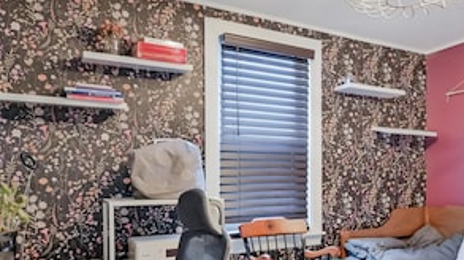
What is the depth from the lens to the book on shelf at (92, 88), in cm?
242.4
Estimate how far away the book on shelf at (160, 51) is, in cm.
255.1
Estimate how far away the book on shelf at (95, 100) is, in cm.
237.9
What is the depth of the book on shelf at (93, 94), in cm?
237.7
